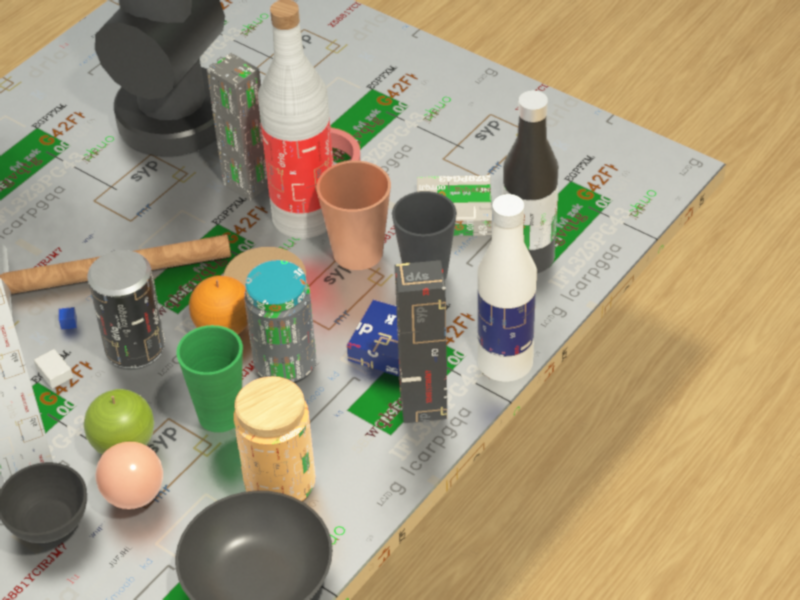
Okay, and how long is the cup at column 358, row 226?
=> Around 0.12 m long.
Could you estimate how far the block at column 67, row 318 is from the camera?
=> Estimated at 1.90 m.
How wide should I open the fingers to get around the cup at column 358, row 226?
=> 0.07 m, roughly.
